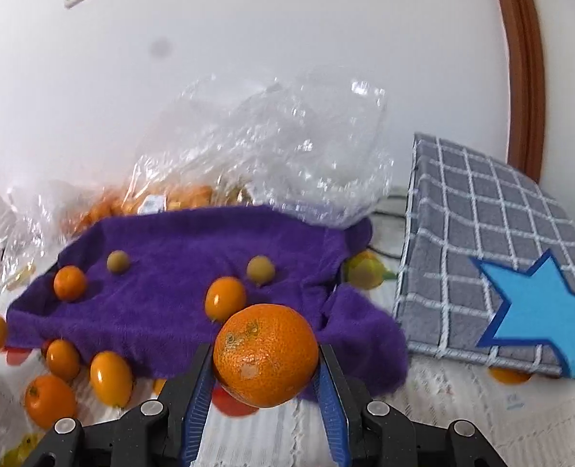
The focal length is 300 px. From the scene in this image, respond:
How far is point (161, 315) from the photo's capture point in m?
0.234

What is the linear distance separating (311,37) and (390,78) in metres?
0.143

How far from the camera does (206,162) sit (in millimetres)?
445

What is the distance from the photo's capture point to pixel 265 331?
0.100 meters

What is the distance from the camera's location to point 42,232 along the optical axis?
360mm

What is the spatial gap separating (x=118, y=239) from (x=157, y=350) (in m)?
0.250

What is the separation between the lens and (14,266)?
316 mm

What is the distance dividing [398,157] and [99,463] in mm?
540

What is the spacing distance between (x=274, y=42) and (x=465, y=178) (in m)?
0.351

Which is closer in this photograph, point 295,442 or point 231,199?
point 295,442

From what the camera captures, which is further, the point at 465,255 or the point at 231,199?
the point at 231,199

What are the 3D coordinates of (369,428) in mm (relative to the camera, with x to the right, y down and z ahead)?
(24, 52, 66)

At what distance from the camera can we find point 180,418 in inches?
2.50

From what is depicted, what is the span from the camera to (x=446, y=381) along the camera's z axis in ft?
0.518

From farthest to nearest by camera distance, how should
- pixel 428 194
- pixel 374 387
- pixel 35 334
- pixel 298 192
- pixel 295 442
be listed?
pixel 298 192 > pixel 428 194 > pixel 35 334 > pixel 374 387 > pixel 295 442

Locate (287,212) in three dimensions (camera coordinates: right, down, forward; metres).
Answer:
(0.000, -0.023, 0.320)

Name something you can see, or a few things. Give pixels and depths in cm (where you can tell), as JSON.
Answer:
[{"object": "bumpy orange", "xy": [265, 354], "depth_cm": 9.4}, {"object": "grey checked cloth box", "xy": [500, 257], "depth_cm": 23.5}, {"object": "blue star", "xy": [543, 310]}]

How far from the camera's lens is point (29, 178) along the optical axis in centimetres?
53.4
